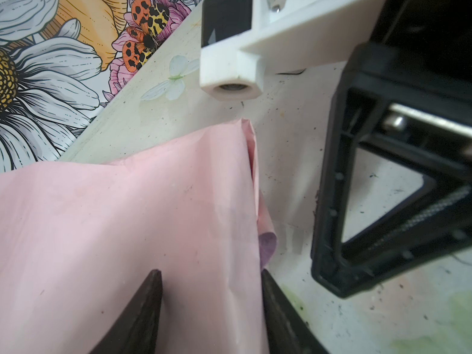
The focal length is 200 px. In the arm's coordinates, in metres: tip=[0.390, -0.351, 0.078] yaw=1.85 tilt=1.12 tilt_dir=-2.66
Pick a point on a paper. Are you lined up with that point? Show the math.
Paper: pixel (115, 227)
Going straight down, the gripper lands at: (208, 284)
Error right in the image ≈ -0.051 m
Error up in the image ≈ 0.027 m
Image right, in the arm's axes = (cos(yaw), sin(yaw)) = (cos(1.85), sin(1.85)) = (-0.276, 0.961)
Image up, in the arm's axes = (-sin(yaw), cos(yaw)) = (-0.961, -0.276)
Move = error right × image right + error up × image up = -0.051 × (-0.276, 0.961) + 0.027 × (-0.961, -0.276) = (-0.012, -0.056) m
Target = tip + move = (0.390, -0.351) + (-0.012, -0.056) = (0.378, -0.407) m
Distance to move = √((-0.012)² + (-0.056)²) = 0.057 m
Lined up (within 0.02 m)? 0.057 ≥ 0.02, so no
